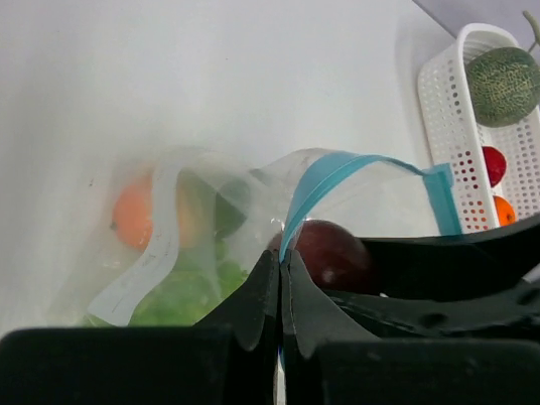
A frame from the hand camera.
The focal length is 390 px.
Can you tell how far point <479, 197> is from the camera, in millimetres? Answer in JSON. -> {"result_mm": 522}
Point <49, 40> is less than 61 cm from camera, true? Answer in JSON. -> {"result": true}
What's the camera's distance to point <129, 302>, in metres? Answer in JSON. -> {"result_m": 0.301}
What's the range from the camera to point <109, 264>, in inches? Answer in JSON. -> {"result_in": 12.2}
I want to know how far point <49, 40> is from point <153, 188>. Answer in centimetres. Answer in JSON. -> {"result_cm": 13.8}
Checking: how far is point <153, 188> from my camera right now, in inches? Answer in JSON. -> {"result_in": 13.2}
